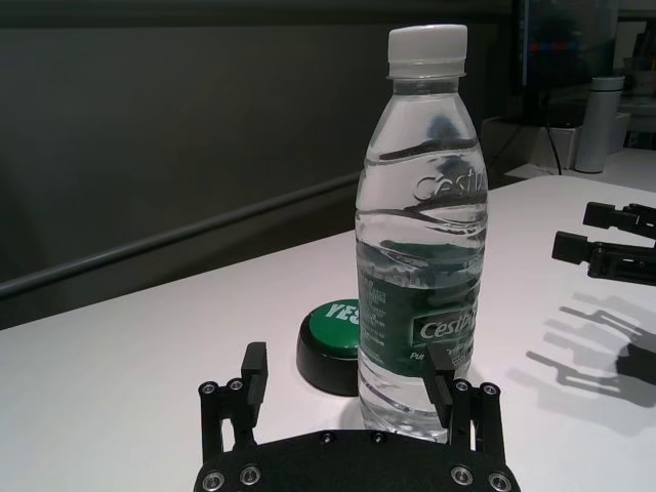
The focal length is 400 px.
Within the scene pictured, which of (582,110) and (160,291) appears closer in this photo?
(160,291)

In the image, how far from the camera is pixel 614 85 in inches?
35.15

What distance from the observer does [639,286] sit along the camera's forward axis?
0.38m

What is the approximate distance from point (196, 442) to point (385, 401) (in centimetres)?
13.2

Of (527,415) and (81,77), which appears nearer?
(527,415)

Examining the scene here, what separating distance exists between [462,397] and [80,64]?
0.74 meters

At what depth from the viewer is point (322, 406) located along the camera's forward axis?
28.0cm

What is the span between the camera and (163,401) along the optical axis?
0.30 metres

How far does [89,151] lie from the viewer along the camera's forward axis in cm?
69.7

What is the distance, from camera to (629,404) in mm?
260

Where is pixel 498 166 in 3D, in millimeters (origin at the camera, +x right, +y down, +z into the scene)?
(492, -224, 1133)

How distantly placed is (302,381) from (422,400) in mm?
117

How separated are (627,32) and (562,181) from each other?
3.866ft

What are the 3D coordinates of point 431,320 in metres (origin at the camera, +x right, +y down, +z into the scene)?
(0.049, 0.035, 0.186)

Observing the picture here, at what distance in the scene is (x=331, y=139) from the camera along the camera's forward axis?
3.184 feet

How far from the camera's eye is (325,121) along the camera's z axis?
3.087ft

